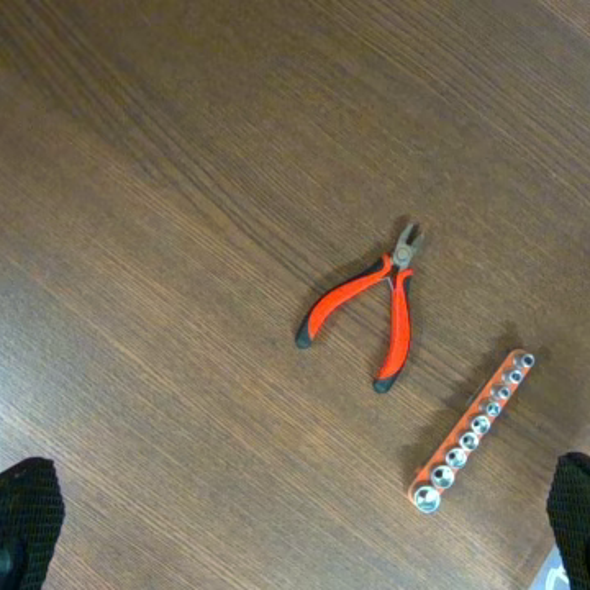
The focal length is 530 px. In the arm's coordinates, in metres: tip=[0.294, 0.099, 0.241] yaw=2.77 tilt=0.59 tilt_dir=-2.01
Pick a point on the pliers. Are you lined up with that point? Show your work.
Pliers: pixel (390, 269)
Going straight down, the gripper lands at: (292, 398)
Error right in the image ≈ 0.064 m
Error up in the image ≈ 0.084 m
Image right, in the arm's axes = (cos(yaw), sin(yaw)) = (cos(2.77), sin(2.77)) = (-0.932, 0.363)
Image up, in the arm's axes = (-sin(yaw), cos(yaw)) = (-0.363, -0.932)
Move = error right * image right + error up * image up = 0.064 * (-0.932, 0.363) + 0.084 * (-0.363, -0.932) = (-0.090, -0.055) m
Goal = tip + move = (0.294, 0.099) + (-0.090, -0.055) = (0.204, 0.044) m
Distance to move = sqrt((-0.090)^2 + (-0.055)^2) = 0.105 m
Lined up (within 0.02 m)? 0.105 >= 0.02, so no
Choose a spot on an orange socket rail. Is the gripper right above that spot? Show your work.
Orange socket rail: pixel (436, 476)
Going straight down, the gripper lands at: (292, 398)
Error right in the image ≈ 0.090 m
Error up in the image ≈ -0.047 m
Image right, in the arm's axes = (cos(yaw), sin(yaw)) = (cos(2.77), sin(2.77)) = (-0.932, 0.363)
Image up, in the arm's axes = (-sin(yaw), cos(yaw)) = (-0.363, -0.932)
Move = error right * image right + error up * image up = 0.090 * (-0.932, 0.363) + (-0.047) * (-0.363, -0.932) = (-0.067, 0.076) m
Goal = tip + move = (0.294, 0.099) + (-0.067, 0.076) = (0.227, 0.175) m
Distance to move = sqrt((-0.067)^2 + 0.076^2) = 0.101 m
Lined up (within 0.02 m)? 0.101 >= 0.02, so no
